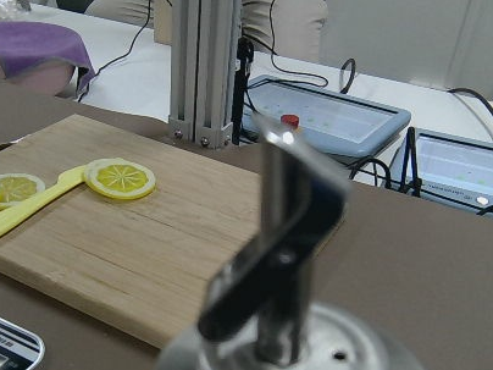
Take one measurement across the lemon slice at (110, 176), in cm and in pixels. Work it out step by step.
Physical span ≈ 6.6 cm
Endpoints: (85, 169), (153, 189)
Span in pixels = sqrt((153 - 85)^2 + (189 - 169)^2) = 71 px
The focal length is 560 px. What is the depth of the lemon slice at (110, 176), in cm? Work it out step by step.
Depth = focal length * physical span / span in pixels = 560 * 6.6 / 71 = 52.1 cm
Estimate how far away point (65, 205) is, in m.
0.48
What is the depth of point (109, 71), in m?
1.11
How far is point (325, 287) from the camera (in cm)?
44.5
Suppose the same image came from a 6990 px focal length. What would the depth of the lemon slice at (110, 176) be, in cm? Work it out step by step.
Depth = focal length * physical span / span in pixels = 6990 * 6.6 / 71 = 649.8 cm
